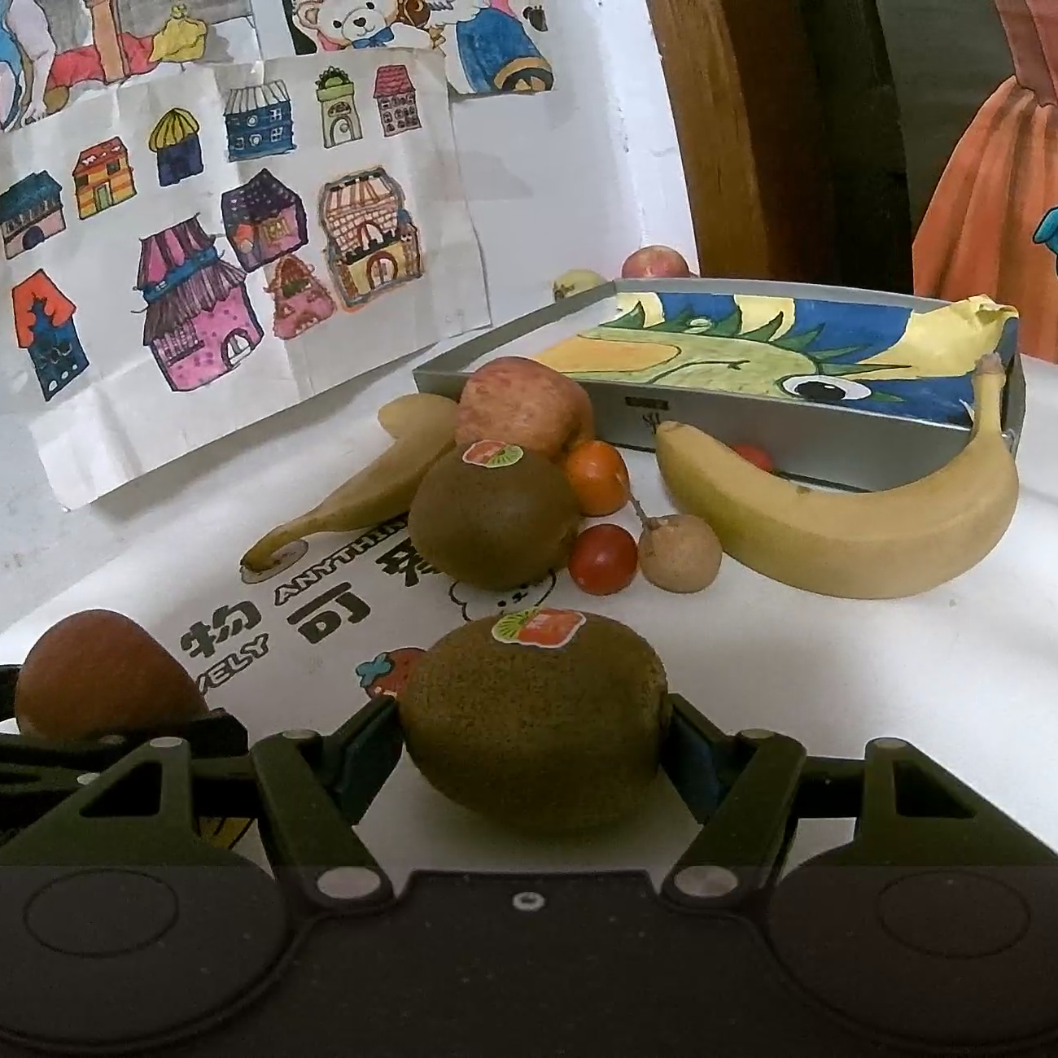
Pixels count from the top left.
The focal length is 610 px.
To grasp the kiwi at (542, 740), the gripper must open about 2.1 in.
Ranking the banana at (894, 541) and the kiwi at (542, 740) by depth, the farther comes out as the banana.
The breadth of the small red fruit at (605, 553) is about 1.0 in.
